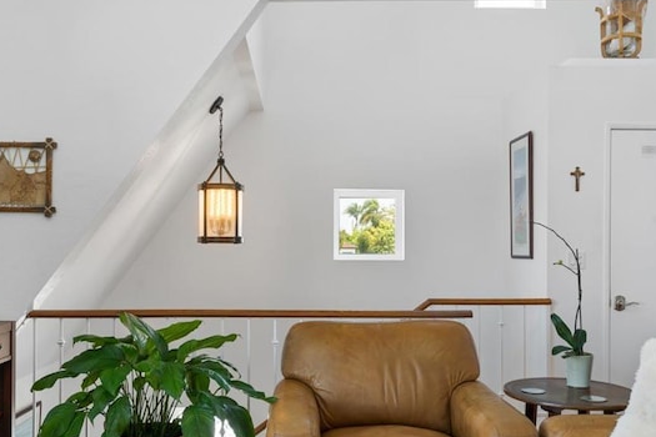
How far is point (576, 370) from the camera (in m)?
3.062
